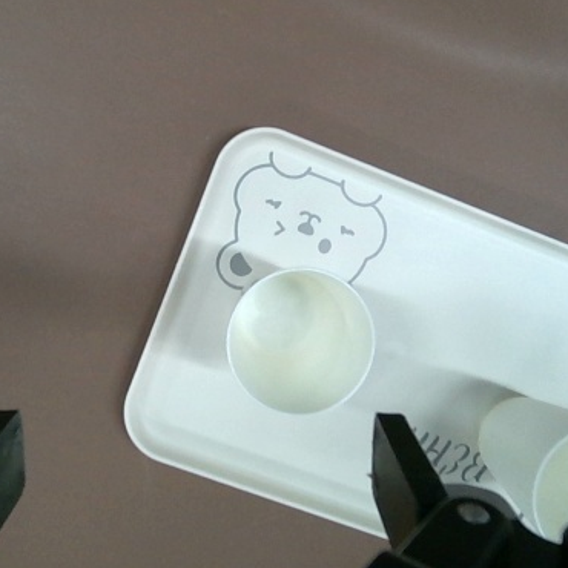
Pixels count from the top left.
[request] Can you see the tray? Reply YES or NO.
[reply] YES
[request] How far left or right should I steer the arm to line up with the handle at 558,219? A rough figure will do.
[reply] no handle visible
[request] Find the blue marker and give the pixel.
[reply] blue marker not found
